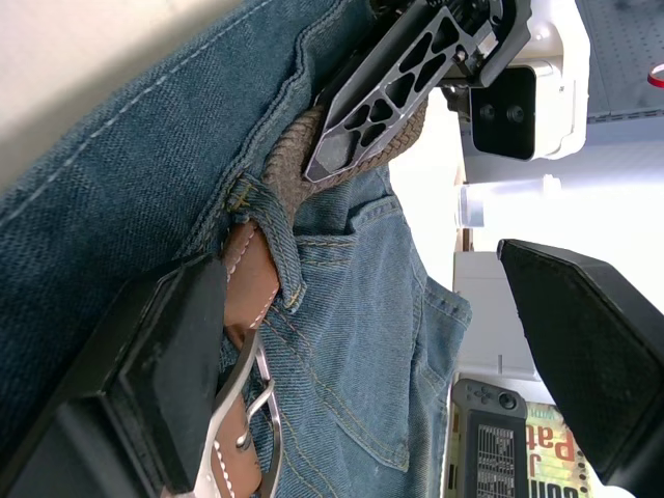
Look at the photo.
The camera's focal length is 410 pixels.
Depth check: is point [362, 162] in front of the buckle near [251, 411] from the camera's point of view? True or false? false
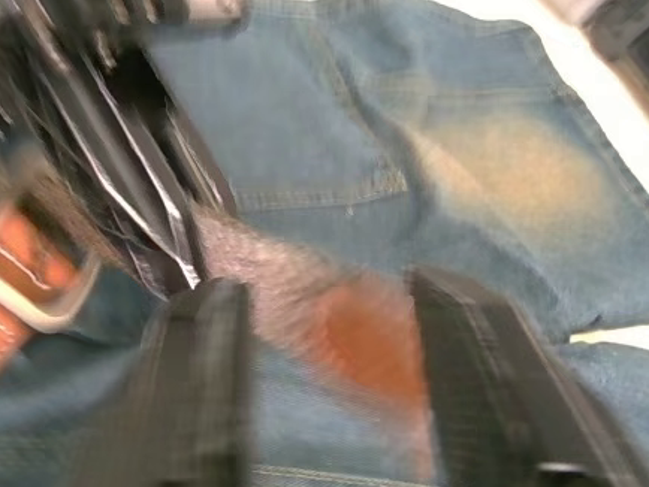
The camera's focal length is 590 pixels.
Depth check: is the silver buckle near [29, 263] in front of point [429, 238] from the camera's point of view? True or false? true
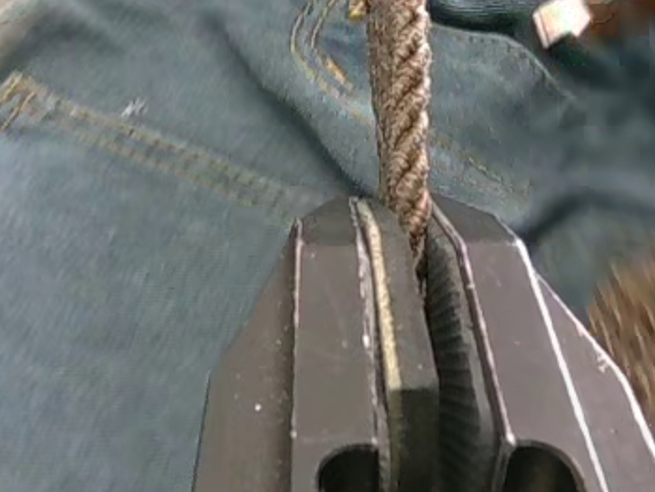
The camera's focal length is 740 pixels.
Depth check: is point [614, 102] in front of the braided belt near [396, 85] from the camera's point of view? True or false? false
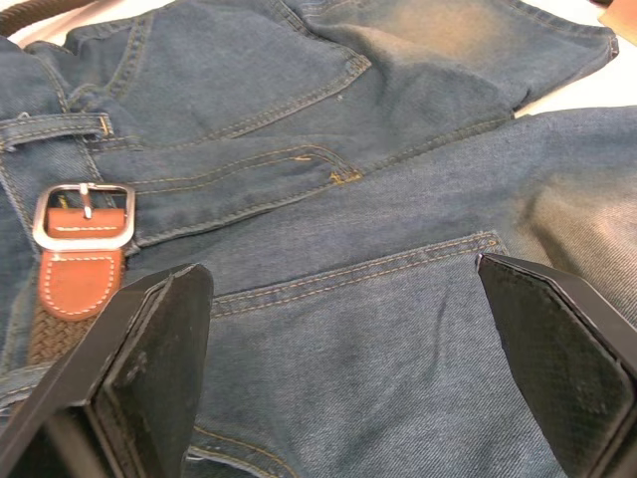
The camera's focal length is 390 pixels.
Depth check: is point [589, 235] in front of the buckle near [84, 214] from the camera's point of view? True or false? false
